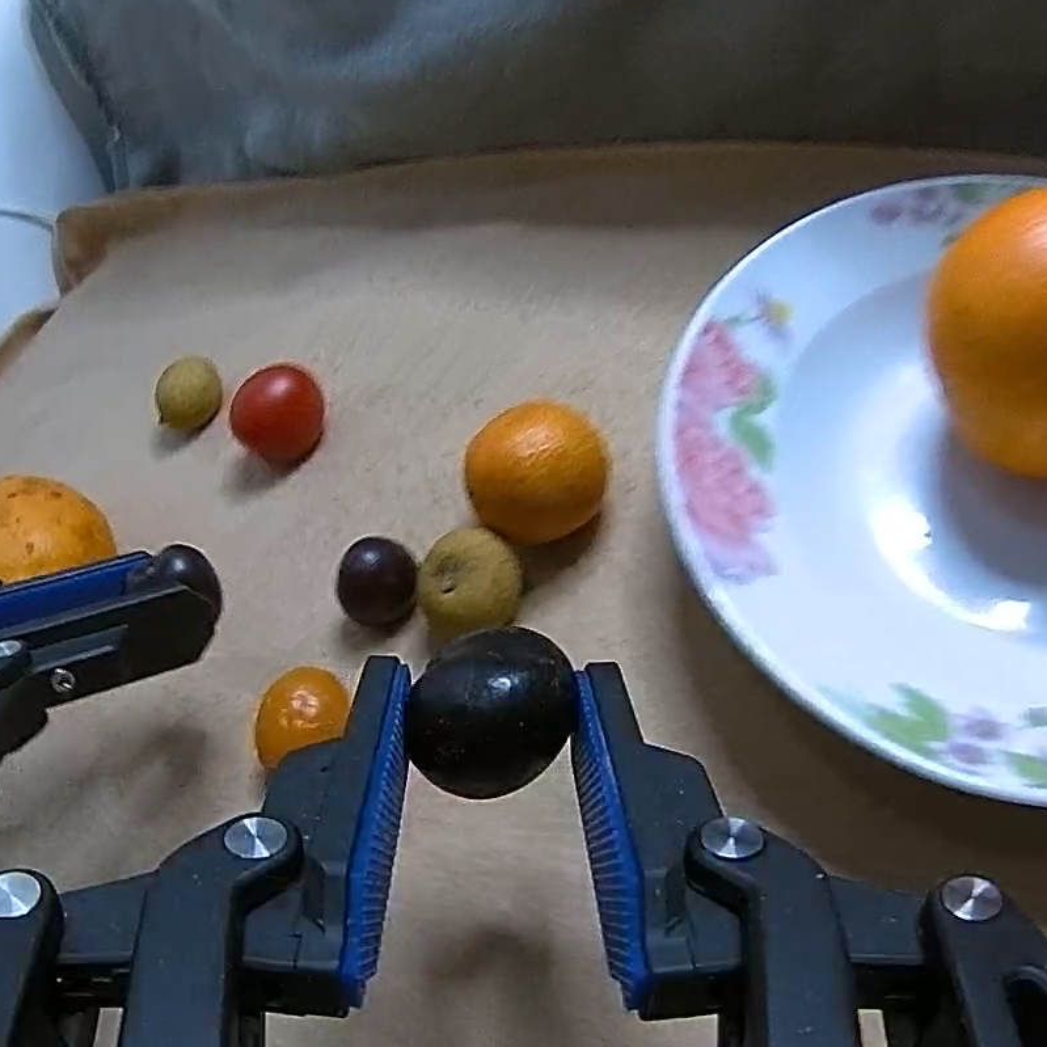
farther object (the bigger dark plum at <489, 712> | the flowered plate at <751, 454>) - the flowered plate
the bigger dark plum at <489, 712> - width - 3cm
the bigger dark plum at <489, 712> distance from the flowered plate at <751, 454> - 10cm
